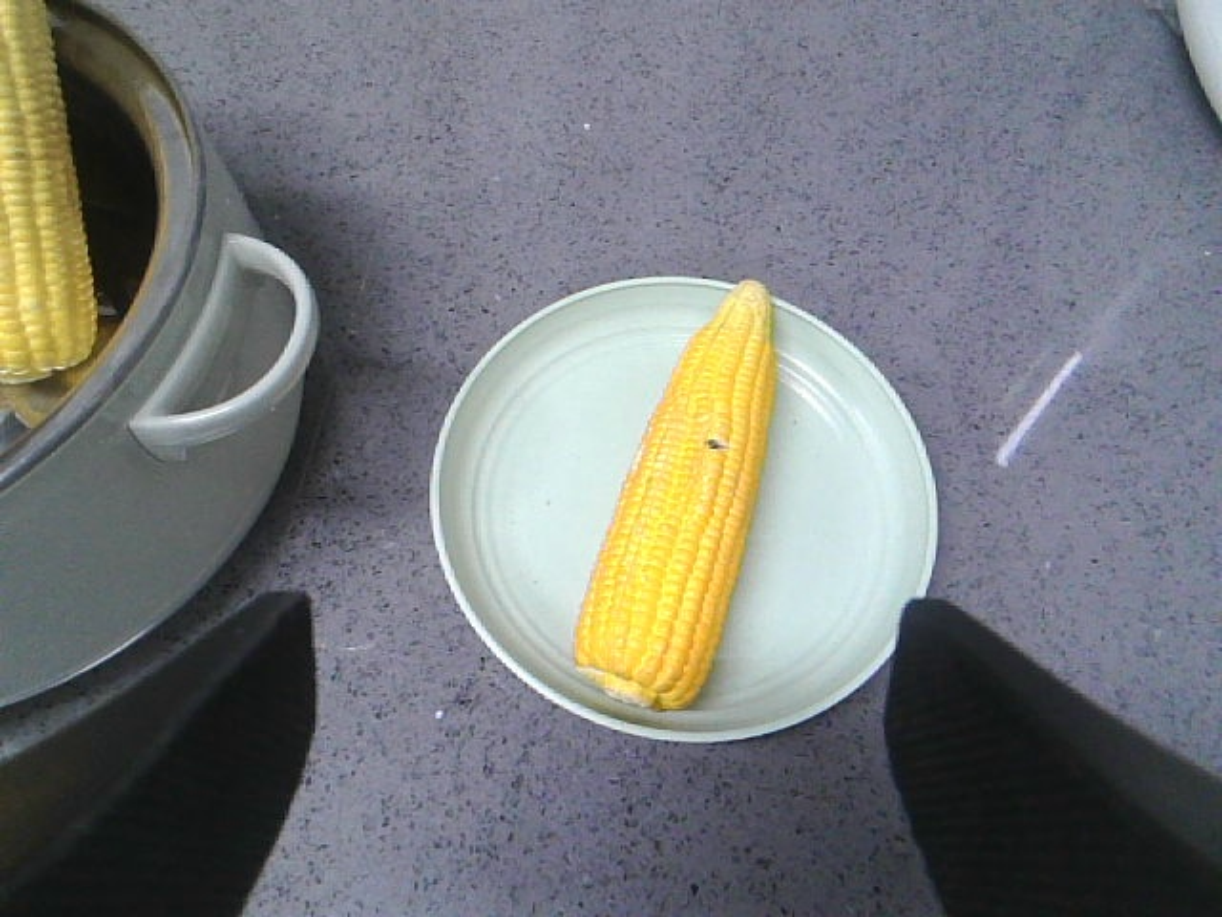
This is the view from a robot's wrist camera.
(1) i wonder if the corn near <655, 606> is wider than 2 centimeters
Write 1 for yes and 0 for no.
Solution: 1
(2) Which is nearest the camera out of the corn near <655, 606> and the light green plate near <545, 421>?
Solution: The corn
